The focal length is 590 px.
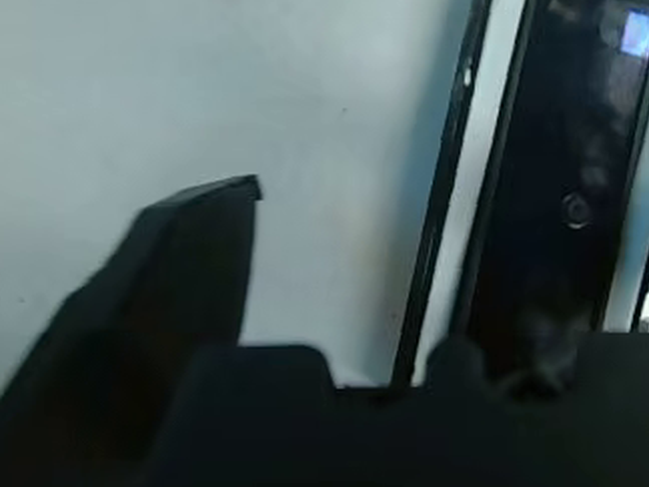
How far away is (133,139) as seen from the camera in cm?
15.2

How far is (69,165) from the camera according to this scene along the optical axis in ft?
0.511

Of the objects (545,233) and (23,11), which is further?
(23,11)

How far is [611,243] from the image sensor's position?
0.113m

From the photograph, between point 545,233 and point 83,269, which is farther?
point 83,269

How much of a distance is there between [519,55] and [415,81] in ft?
0.099

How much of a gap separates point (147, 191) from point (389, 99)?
6.1 cm

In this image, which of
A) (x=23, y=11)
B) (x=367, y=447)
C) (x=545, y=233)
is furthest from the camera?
(x=23, y=11)

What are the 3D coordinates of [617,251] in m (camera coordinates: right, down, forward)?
(0.059, 0.002, 0.113)

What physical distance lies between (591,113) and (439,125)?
3.7 cm

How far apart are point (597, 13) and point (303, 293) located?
0.092m

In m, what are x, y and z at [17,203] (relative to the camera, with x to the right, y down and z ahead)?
(-0.070, -0.010, 0.160)

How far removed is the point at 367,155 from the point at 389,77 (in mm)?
19

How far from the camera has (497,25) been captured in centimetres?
11.1

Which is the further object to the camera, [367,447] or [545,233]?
[545,233]

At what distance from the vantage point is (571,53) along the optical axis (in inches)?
4.31

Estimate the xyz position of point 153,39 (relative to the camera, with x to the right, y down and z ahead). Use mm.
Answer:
(-38, -47, 147)

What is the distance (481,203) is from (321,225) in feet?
0.141

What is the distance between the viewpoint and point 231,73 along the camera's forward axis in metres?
0.145

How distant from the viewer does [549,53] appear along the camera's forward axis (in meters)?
0.110

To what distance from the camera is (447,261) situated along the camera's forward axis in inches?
4.75

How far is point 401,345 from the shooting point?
5.27 inches

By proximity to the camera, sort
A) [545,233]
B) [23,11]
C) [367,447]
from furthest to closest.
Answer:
[23,11] > [545,233] > [367,447]
